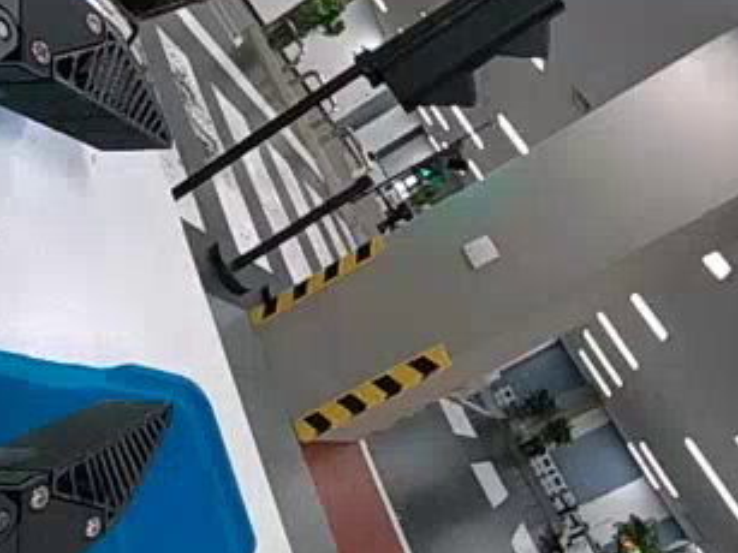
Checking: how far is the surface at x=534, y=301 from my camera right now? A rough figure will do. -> 224 centimeters
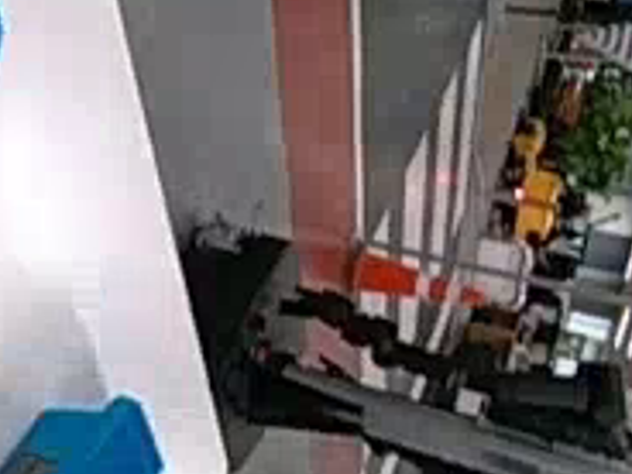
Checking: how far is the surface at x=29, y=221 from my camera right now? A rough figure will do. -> 51 centimeters
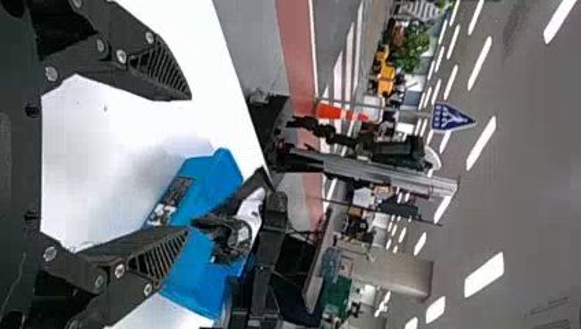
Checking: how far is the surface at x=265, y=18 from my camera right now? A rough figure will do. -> 230 centimeters
